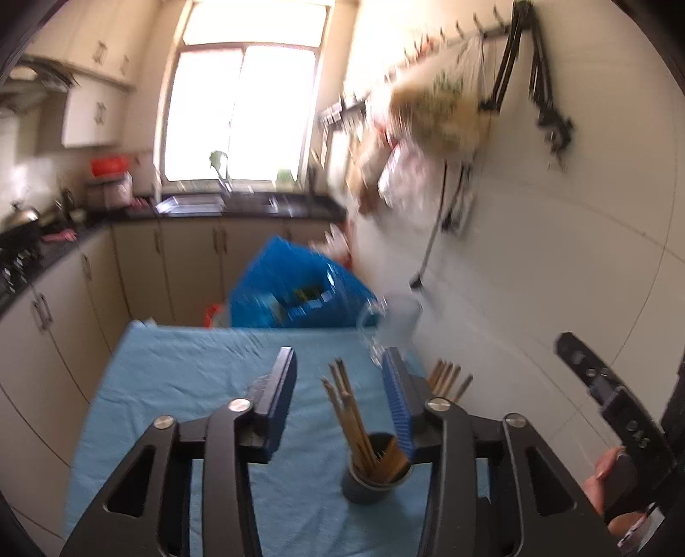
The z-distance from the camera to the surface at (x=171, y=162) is 157.1 centimetres.
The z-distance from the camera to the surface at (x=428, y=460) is 6.7 centimetres.
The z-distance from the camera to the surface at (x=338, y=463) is 34.3 centimetres.
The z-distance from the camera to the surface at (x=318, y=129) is 166.6 centimetres.
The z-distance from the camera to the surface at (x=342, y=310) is 73.8 centimetres.
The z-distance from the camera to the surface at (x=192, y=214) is 124.7 centimetres.
